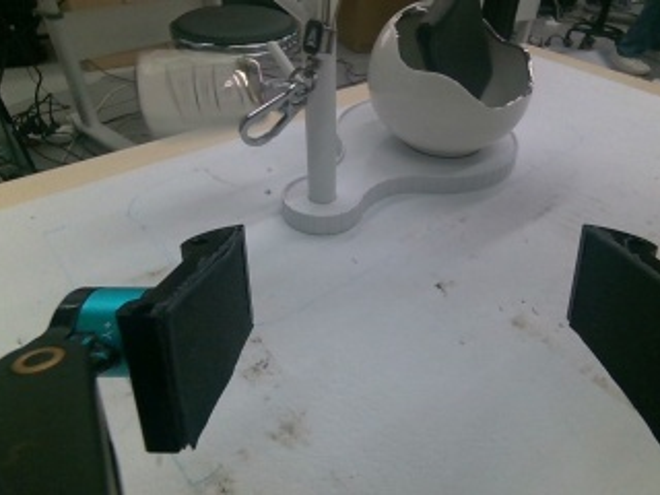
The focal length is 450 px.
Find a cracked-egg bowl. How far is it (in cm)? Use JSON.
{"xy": [450, 93], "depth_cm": 31.8}
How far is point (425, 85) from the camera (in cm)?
31.9
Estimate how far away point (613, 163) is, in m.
0.427
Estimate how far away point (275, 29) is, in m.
1.099
